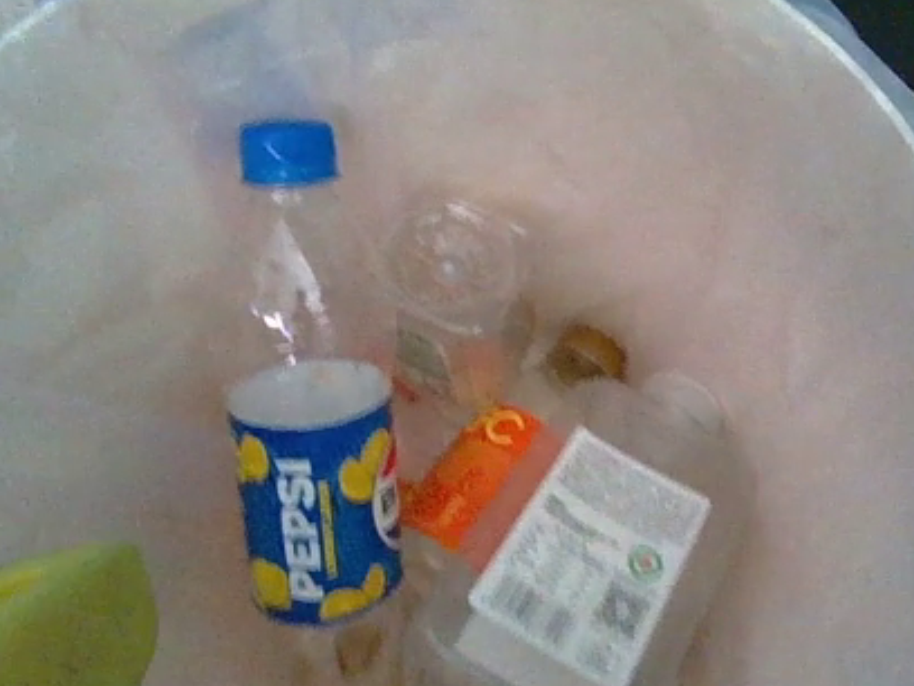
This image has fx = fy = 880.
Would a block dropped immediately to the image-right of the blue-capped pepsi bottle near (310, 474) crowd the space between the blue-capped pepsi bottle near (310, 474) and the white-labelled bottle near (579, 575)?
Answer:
Yes.
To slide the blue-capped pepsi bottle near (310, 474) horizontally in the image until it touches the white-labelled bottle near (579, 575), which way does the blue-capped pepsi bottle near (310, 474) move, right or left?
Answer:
Right.
